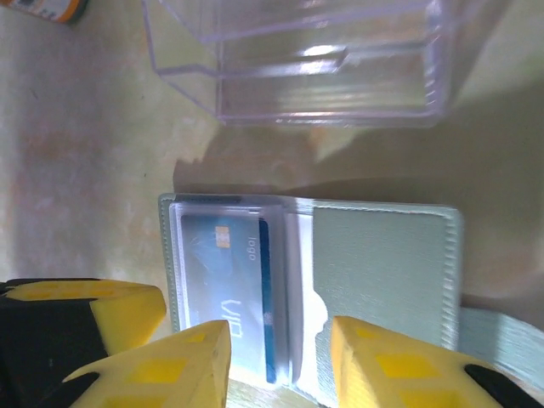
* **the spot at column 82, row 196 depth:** 248 mm.
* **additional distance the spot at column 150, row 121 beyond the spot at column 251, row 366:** 28 mm.
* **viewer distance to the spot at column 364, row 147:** 141 mm.
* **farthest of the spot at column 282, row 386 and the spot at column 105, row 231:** The spot at column 105, row 231.
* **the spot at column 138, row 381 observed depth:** 64 mm.
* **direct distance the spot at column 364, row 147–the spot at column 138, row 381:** 116 mm.
